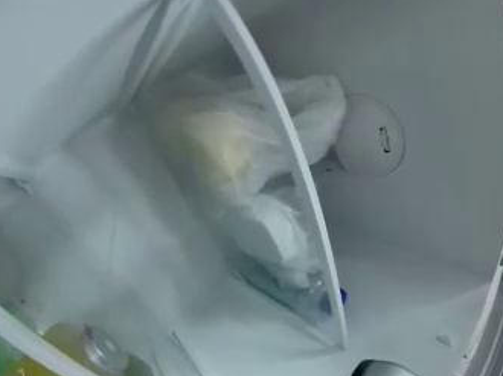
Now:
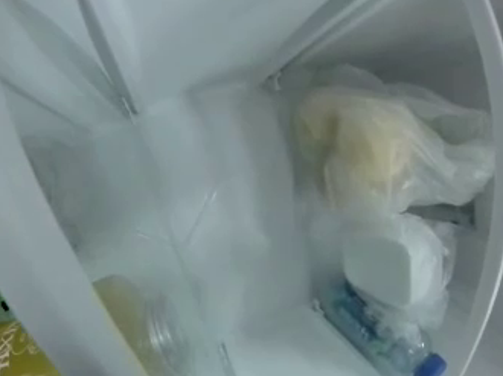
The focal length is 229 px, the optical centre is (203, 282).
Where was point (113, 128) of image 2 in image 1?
[14, 199]
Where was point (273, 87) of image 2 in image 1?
[133, 113]
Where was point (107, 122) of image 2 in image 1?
[7, 196]
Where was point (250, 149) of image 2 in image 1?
[132, 172]
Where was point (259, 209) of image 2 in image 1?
[158, 217]
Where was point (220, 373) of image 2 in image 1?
[177, 359]
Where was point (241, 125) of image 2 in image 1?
[117, 155]
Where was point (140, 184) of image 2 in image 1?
[54, 235]
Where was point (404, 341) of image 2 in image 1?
[301, 286]
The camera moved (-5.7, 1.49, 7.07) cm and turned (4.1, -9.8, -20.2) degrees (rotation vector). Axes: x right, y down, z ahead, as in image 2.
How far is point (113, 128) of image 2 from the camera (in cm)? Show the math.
Same point in image 1: (14, 199)
Lens distortion: too large to triangulate
Estimated depth ~ 24.8 cm
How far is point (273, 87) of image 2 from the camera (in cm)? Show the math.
Same point in image 1: (133, 113)
Lens distortion: too large to triangulate
Estimated depth ~ 24.9 cm
